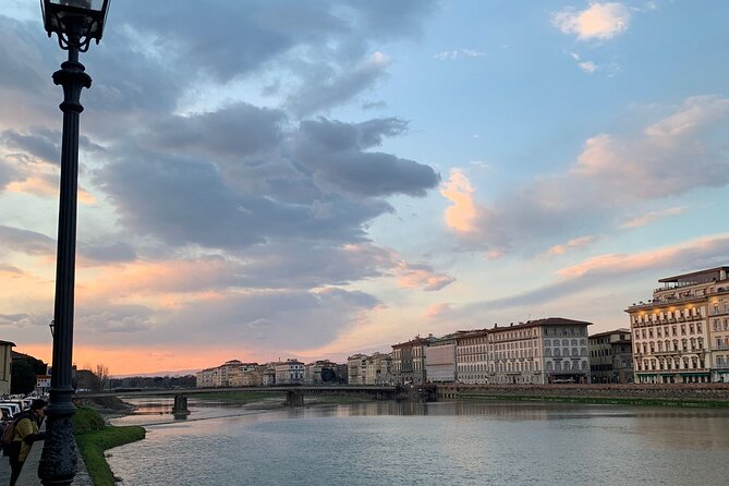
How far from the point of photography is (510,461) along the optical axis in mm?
40156

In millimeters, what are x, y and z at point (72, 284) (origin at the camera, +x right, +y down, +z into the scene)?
(-3123, 449, 7391)

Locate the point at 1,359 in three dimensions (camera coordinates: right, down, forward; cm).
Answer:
(-3837, 1227, 7306)

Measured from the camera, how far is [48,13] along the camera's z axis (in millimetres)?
7418

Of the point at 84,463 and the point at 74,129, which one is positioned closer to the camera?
the point at 74,129

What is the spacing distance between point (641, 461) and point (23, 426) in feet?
112

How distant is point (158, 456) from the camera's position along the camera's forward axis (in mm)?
46375

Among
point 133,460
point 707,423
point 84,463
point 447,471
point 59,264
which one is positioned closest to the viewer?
point 59,264

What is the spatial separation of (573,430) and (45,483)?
2194 inches

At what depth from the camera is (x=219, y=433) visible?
67.2m

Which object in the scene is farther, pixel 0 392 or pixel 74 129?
pixel 0 392

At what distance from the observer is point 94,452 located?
38.8 m

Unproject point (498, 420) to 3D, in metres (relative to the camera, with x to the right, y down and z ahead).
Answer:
(14.49, 19.14, 74.69)

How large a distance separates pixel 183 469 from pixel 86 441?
8.87m

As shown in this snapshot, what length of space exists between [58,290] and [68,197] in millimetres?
1005

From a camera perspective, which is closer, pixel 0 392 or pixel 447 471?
pixel 447 471

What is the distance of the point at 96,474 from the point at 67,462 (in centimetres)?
2458

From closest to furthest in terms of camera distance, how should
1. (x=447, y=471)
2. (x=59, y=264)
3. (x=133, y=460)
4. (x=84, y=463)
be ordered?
(x=59, y=264), (x=84, y=463), (x=447, y=471), (x=133, y=460)

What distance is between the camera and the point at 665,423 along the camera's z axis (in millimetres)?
61438

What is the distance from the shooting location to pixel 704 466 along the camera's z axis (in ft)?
115

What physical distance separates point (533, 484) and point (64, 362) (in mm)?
28946

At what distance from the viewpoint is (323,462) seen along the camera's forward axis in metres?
41.3

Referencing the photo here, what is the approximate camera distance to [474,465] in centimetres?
3888
